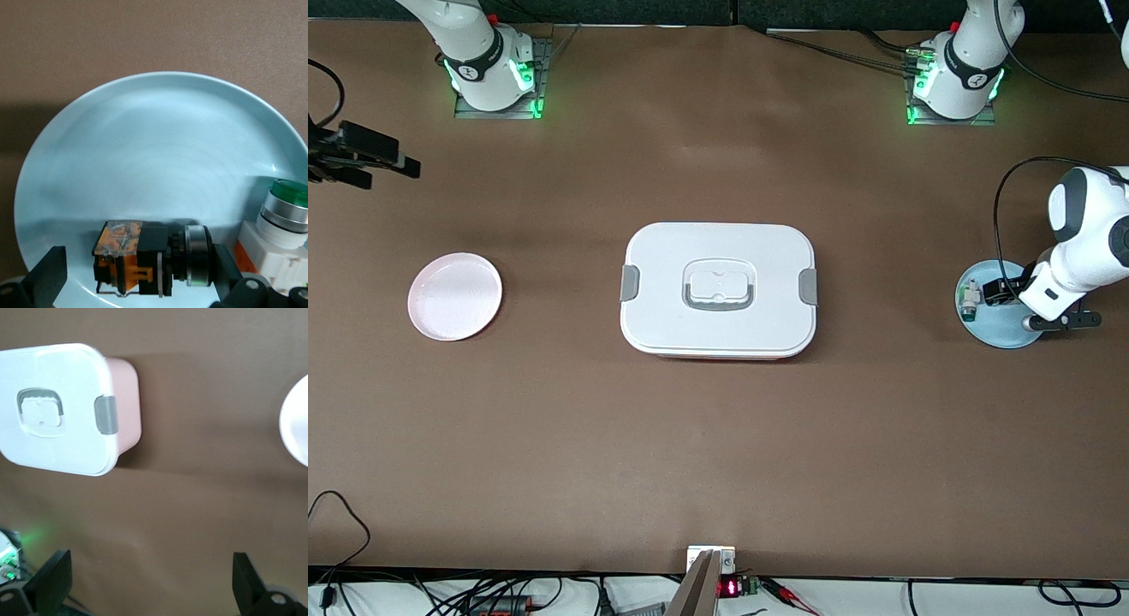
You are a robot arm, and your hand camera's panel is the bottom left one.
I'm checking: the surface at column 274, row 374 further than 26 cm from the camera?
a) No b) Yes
b
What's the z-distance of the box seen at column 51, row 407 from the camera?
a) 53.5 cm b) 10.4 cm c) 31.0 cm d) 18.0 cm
a
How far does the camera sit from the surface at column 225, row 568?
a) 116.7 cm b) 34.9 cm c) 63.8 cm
c
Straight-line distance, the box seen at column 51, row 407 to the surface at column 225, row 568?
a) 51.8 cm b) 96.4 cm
a
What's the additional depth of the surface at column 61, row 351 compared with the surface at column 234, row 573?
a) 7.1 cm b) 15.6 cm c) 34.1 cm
c
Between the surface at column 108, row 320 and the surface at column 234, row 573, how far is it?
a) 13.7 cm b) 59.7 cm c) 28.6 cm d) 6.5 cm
b
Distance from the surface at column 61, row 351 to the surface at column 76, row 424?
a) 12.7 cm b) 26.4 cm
a
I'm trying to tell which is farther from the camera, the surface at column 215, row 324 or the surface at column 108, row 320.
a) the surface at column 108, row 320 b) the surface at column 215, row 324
a
